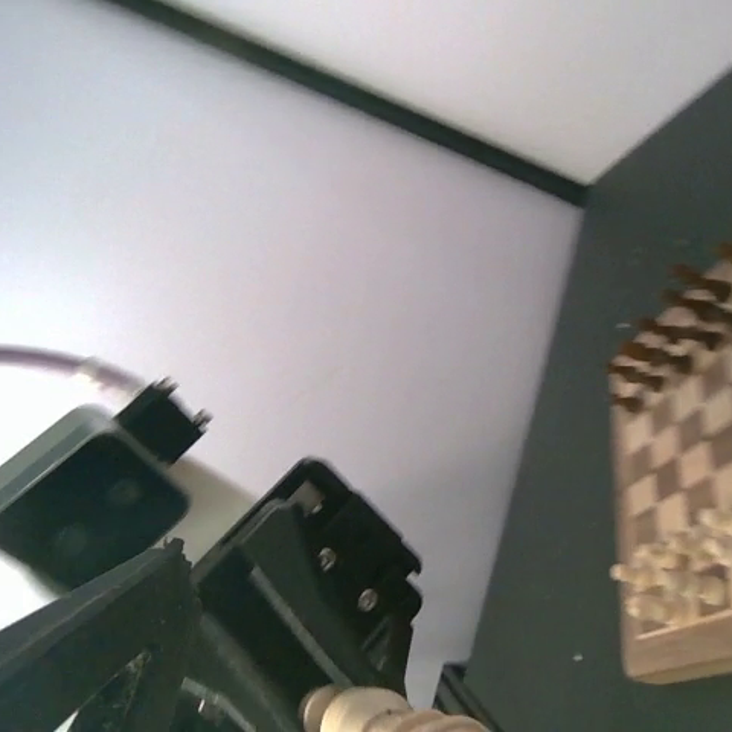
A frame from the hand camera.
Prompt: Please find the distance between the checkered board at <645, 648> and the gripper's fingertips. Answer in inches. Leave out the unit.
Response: 15.1

